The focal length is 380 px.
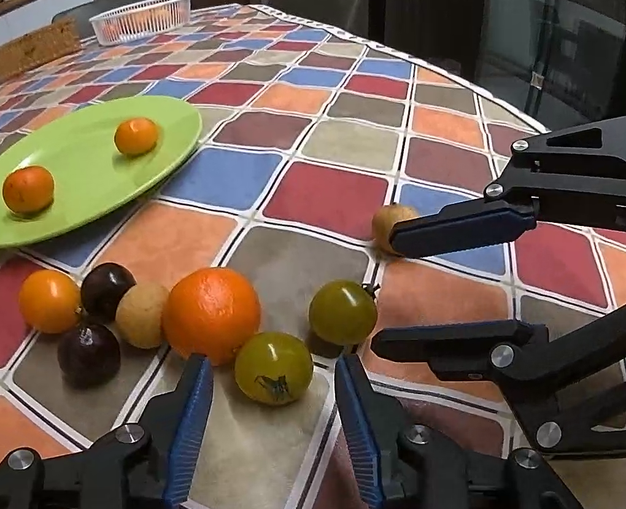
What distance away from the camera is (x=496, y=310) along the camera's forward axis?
6.83 inches

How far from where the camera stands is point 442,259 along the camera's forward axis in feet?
0.647

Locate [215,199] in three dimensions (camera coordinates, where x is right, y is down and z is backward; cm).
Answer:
(-6.1, -3.5, -23.1)

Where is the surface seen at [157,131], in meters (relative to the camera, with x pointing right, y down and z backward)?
(-0.119, -0.098, -0.266)

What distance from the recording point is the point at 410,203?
0.763 feet

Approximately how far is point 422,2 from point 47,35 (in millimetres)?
2002

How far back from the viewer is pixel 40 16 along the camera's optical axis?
1.206 metres

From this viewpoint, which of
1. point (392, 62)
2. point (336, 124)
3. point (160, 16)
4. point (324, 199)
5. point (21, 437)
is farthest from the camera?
point (160, 16)

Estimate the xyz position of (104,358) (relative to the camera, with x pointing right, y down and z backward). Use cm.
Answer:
(-8.6, 4.3, -13.6)

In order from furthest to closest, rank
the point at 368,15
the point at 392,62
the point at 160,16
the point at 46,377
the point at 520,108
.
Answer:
1. the point at 368,15
2. the point at 520,108
3. the point at 160,16
4. the point at 392,62
5. the point at 46,377

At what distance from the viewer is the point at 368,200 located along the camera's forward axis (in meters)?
0.233

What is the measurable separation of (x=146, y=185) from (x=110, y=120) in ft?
0.529

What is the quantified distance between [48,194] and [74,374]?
6.07 inches

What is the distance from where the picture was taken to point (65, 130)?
0.301 metres

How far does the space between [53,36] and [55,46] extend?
0.029 meters

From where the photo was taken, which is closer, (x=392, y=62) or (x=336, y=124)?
(x=336, y=124)

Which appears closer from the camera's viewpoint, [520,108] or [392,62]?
[392,62]

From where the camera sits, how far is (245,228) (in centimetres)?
21.2

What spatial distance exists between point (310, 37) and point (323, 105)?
32.2 centimetres

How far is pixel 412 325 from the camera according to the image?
167 millimetres

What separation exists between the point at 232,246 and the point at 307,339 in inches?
2.79

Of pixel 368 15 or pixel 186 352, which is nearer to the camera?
pixel 186 352

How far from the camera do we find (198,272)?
14.0 centimetres
